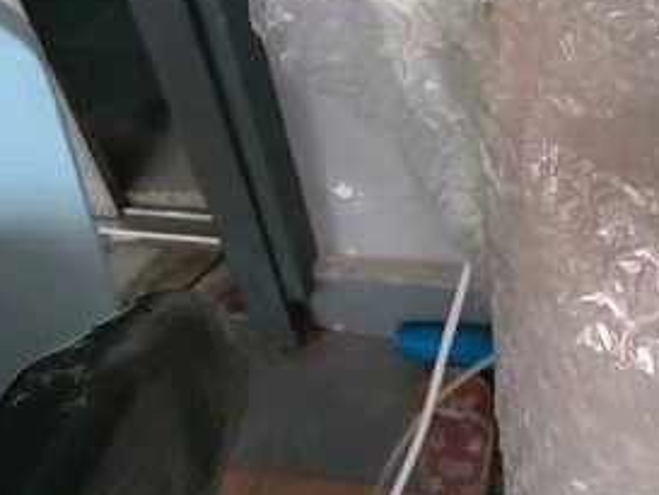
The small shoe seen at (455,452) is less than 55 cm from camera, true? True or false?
false
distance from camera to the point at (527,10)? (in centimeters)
13.2
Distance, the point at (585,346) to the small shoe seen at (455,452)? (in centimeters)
78.2
